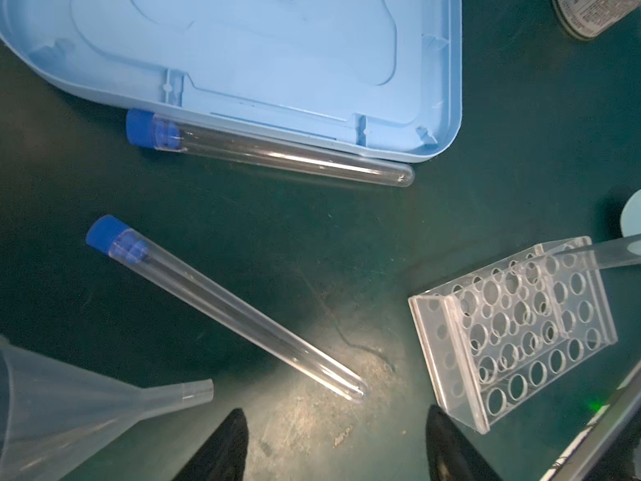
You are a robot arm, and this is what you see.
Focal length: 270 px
the loose test tube overall length (inches): 6.5
distance the loose test tube at column 225, row 305 to the upturned blue lid at column 246, row 56 (inches): 5.2
